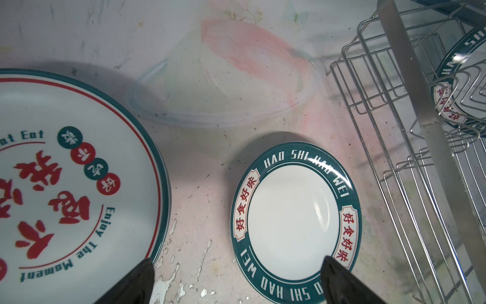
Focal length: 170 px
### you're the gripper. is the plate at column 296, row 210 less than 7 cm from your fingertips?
No.

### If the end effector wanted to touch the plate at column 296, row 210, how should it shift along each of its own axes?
Right: 8.4 cm, then down: 6.8 cm, then forward: 12.0 cm.

